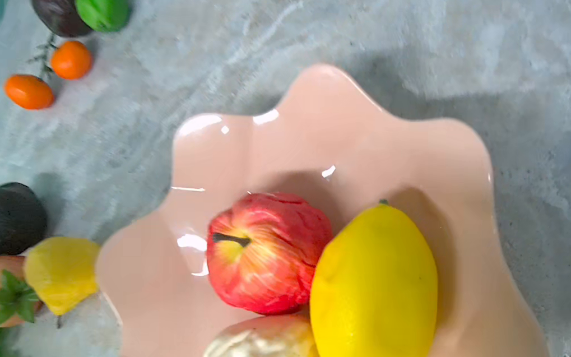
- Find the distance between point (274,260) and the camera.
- Approximately 19.0 cm.
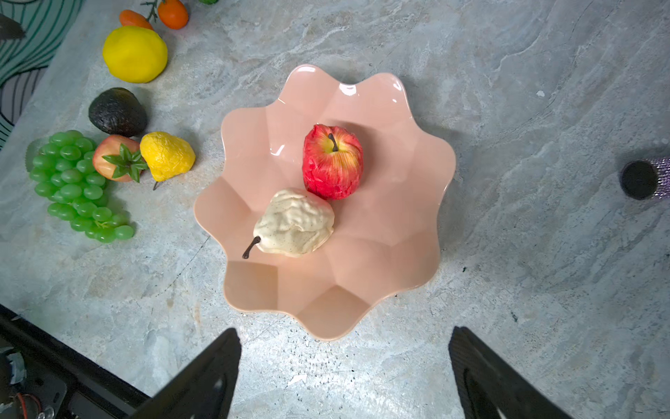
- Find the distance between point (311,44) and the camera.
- Approximately 34.3 cm.
